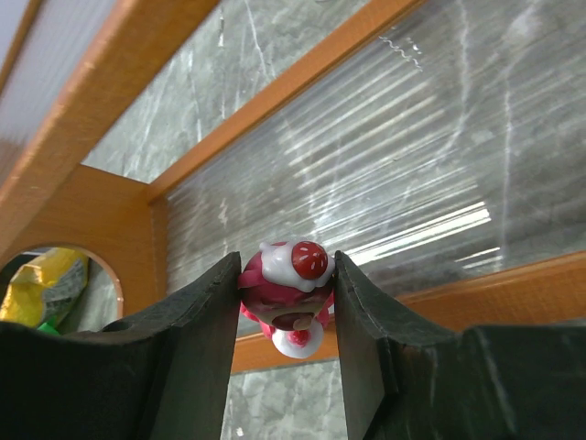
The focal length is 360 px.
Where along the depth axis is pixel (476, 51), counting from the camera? 18.1cm.
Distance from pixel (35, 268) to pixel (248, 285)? That's roughly 41.4cm.
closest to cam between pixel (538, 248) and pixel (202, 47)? Pixel (538, 248) is closest.
